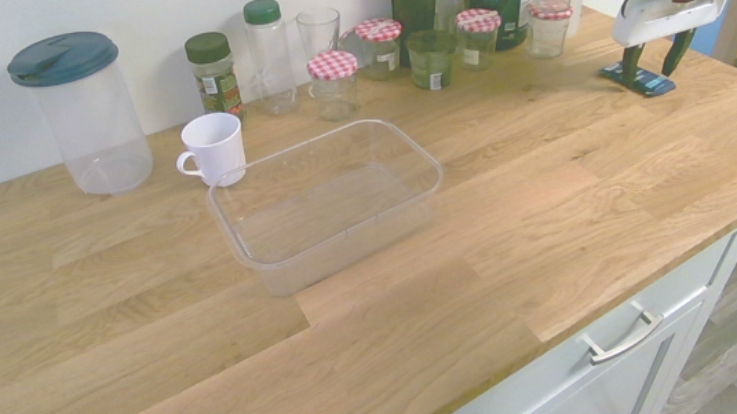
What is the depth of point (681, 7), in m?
0.84
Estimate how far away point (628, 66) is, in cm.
89.9
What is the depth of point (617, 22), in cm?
83.4
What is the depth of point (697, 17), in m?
0.86
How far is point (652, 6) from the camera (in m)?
0.81
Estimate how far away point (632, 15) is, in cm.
80.9
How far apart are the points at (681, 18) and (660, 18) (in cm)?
4.5
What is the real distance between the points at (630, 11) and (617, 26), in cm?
3.1
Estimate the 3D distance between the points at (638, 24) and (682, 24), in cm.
9.6
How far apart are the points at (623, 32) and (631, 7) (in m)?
0.04
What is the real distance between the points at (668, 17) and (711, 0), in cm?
8.5
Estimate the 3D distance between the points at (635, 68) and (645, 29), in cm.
7.8
